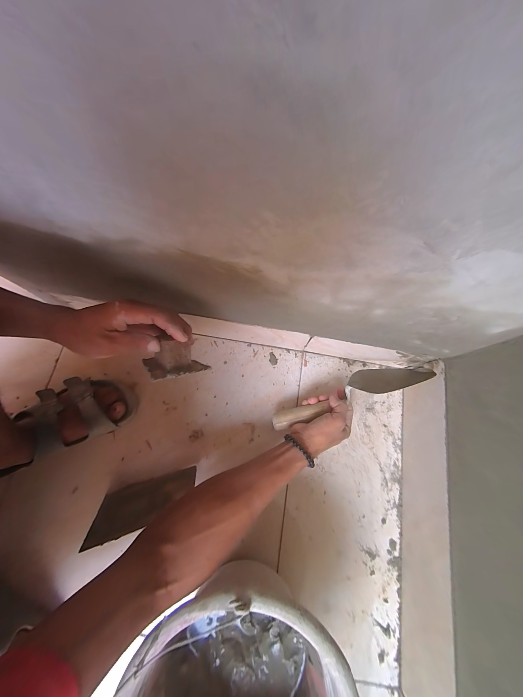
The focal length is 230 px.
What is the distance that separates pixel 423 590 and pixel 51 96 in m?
0.65

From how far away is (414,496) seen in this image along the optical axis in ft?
1.27

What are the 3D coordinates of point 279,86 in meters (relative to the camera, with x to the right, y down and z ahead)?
(0.008, -0.119, 0.105)

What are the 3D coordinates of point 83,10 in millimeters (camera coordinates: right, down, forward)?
(-72, -136, 93)

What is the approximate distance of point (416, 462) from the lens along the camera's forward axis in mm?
403

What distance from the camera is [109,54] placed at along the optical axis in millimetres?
105

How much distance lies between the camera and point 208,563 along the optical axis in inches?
10.38

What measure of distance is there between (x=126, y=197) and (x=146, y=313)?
110 millimetres

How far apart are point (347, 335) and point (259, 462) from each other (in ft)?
0.78

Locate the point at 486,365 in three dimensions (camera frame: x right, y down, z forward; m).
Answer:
(0.292, 0.022, 0.299)

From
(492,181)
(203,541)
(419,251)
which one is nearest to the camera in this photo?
(492,181)

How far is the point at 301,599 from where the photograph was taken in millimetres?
393

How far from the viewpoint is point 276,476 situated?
0.33 m

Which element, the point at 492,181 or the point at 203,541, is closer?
the point at 492,181

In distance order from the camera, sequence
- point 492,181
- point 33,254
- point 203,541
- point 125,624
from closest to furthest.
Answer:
1. point 492,181
2. point 125,624
3. point 203,541
4. point 33,254

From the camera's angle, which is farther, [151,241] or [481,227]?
[151,241]

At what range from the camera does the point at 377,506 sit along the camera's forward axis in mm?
408

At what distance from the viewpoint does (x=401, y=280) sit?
217 mm

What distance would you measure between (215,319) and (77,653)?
36.7cm

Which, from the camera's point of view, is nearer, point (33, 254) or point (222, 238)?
point (222, 238)

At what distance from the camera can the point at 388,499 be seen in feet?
1.34

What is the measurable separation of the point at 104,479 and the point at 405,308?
0.56m
